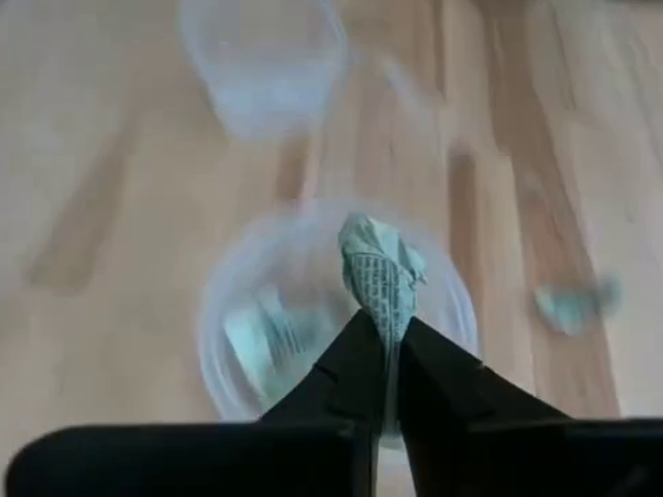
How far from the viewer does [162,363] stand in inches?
8.00

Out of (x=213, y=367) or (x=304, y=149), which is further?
(x=304, y=149)

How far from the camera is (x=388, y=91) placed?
301mm

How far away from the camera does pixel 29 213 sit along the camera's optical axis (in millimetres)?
231

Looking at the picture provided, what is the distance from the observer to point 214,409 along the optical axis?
19.6 cm

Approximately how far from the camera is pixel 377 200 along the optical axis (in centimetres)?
25.8

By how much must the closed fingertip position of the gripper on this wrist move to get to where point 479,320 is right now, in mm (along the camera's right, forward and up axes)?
(63, 121, -19)

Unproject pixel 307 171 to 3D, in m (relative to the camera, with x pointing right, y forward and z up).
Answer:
(-0.014, 0.262, 0.045)

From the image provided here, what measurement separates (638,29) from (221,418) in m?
0.44

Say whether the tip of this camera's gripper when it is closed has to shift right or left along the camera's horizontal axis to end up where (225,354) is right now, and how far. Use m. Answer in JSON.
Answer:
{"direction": "left", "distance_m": 0.063}

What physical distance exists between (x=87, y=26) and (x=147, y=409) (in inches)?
9.94

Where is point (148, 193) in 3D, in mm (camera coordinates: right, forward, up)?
(-98, 243, 29)

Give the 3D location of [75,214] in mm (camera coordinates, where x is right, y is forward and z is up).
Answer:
(-132, 233, 17)

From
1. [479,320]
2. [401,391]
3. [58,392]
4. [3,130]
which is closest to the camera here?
[401,391]

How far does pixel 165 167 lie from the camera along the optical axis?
0.25 m

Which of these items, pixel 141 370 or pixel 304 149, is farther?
pixel 304 149

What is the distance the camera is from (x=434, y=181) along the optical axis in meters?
0.27

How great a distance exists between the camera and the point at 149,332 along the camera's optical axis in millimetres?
209

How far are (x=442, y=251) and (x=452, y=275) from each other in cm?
1.5

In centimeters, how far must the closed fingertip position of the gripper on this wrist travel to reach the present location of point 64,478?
8.0

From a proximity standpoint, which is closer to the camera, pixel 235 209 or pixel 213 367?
pixel 213 367

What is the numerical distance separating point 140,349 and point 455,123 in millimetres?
231

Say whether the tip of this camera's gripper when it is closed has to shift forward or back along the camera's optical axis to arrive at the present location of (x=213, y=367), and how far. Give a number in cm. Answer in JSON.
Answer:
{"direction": "forward", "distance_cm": 9.6}

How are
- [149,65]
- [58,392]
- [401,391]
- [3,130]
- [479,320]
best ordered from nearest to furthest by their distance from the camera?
[401,391] → [58,392] → [479,320] → [3,130] → [149,65]

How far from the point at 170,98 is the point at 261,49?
2.90 inches

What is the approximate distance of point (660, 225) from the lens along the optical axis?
10.77 inches
